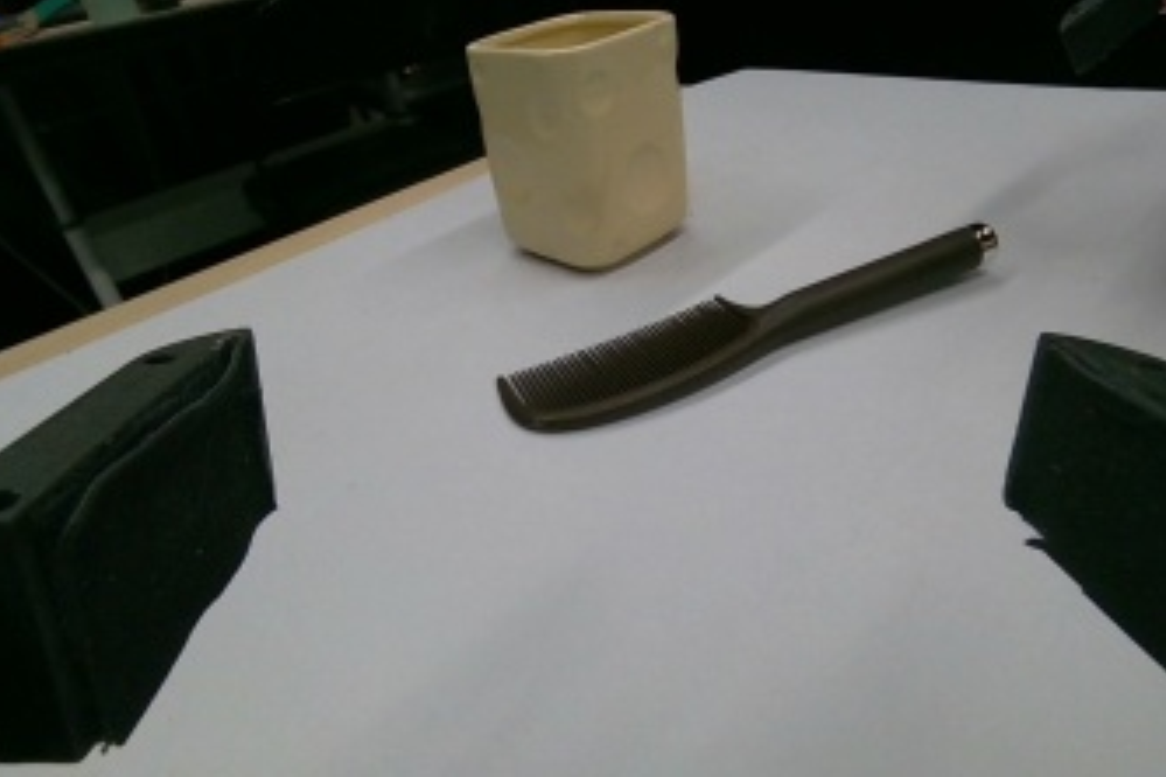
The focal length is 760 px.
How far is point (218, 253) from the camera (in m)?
1.625
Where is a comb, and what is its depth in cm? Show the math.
Location: (719, 334)
Opposite edges: (511, 416), (996, 236)
Span in the image = √((996 - 511)² + (416 - 236)²) = 517 px
Actual span ≈ 21.8 cm
Depth = focal length × actual span / span in the image = 760 × 21.8 / 517 = 32.0 cm
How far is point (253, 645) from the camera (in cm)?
21.6
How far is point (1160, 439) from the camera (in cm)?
7.1
